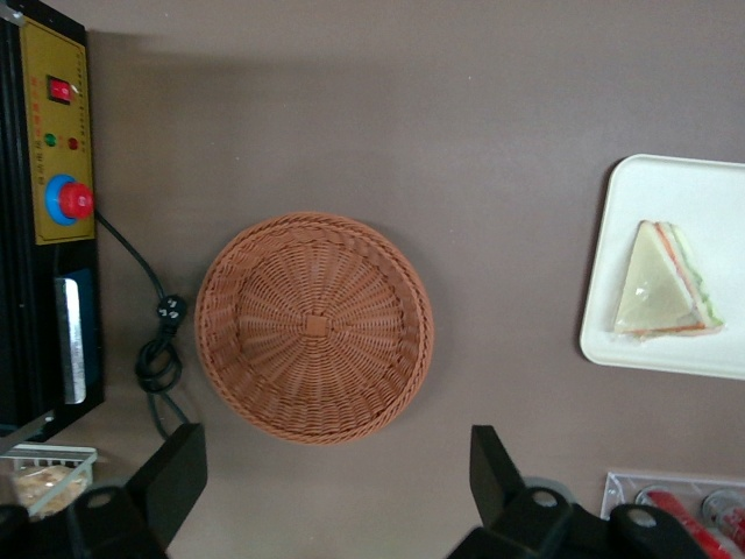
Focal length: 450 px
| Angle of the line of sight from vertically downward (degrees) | 10 |
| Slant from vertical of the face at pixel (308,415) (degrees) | 40 |
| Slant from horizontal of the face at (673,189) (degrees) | 1 |
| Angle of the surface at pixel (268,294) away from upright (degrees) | 89 |
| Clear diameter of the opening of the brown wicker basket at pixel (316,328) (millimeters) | 273 |
